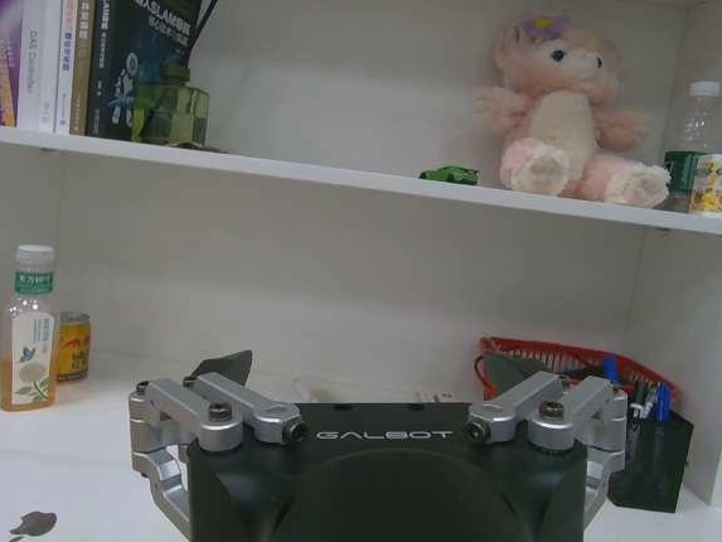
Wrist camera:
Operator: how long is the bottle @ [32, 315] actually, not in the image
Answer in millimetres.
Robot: 206mm.
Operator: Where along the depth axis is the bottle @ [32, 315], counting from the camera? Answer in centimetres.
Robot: 60.5cm.
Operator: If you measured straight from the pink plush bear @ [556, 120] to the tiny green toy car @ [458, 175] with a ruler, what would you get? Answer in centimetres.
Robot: 18.3cm.
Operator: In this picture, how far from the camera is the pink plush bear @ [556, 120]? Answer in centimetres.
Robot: 67.4cm.
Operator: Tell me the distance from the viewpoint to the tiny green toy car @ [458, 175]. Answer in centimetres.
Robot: 61.2cm.
